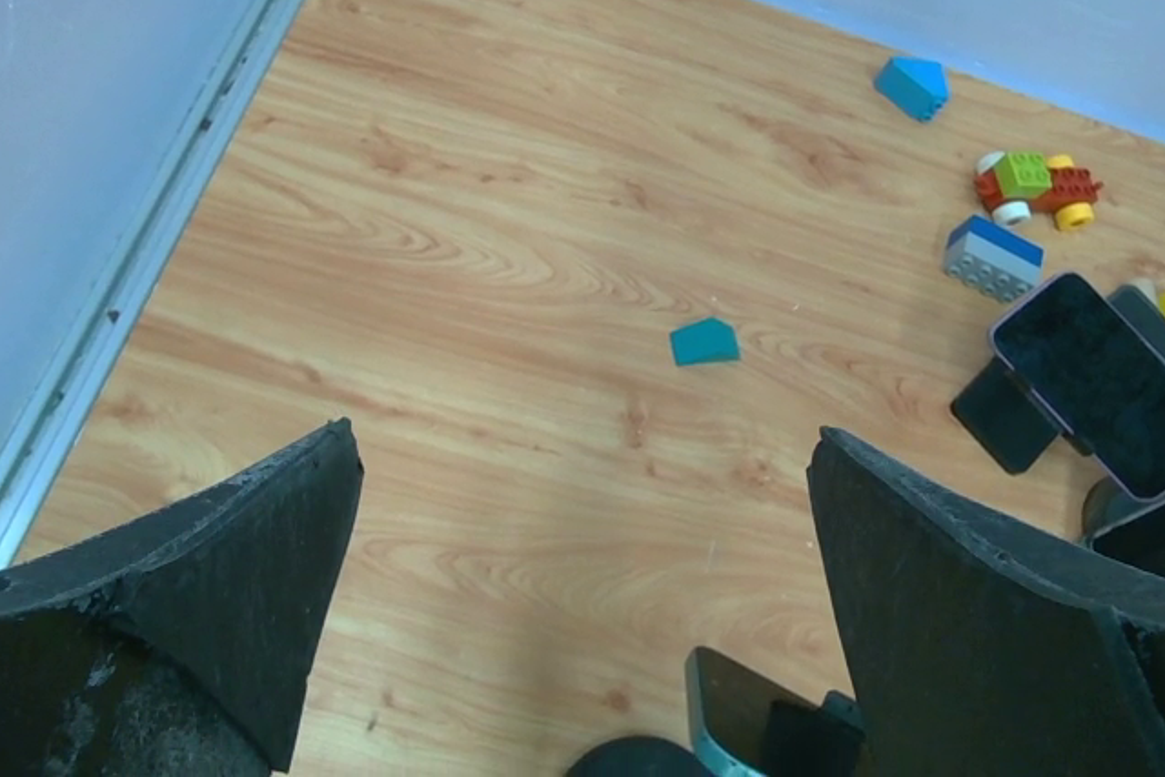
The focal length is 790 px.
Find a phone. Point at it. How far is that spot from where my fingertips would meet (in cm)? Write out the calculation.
Where the fingertips would meet: at (583, 440), depth ≈ 14.9 cm
Phone: at (1131, 413), depth ≈ 49.7 cm
Forward = object depth - fingertip depth = 49.7 - 14.9 = 34.8 cm
Right of the fingertips ≈ 34.5 cm
Down from the fingertips ≈ 2.5 cm
Straight-line distance = √(forward² + right² + down²) = √(34.8² + 34.5² + 2.5²) = 49.1 cm
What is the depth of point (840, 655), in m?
0.496
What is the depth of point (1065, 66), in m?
0.700
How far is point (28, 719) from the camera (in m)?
0.061
